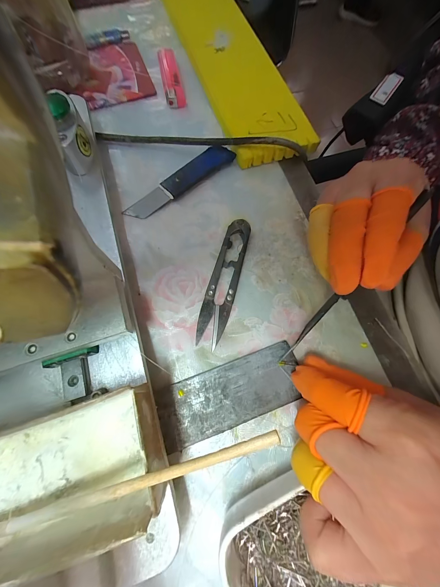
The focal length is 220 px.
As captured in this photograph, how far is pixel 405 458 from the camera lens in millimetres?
86

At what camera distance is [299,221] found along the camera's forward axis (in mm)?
197

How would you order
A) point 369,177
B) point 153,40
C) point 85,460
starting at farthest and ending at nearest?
point 153,40 → point 369,177 → point 85,460

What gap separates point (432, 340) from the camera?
7.09 inches

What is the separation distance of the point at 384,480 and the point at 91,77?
15.67 inches

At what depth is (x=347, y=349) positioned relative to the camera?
0.538 feet

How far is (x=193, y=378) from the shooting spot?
0.500 ft

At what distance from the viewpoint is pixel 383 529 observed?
8.8 cm

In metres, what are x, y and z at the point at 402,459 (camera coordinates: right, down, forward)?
(0.070, 0.064, 0.087)

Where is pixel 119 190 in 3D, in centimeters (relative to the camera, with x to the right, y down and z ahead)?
(-8.9, -9.1, 20.0)

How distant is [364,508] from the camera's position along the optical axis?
92mm

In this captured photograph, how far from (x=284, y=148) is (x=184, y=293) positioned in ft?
0.527

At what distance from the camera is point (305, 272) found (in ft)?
0.596

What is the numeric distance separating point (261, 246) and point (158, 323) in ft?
0.340

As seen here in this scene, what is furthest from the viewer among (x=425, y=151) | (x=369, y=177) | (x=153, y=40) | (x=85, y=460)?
(x=153, y=40)

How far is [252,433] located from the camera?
14.5 centimetres

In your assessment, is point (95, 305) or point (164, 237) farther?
point (164, 237)

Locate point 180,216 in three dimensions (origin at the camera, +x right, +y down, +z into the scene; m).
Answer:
(-0.033, -0.066, 0.192)

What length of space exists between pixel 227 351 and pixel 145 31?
16.88 inches

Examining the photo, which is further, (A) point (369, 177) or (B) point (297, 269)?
(B) point (297, 269)

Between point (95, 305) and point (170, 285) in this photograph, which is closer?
point (95, 305)

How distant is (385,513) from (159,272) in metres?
0.175
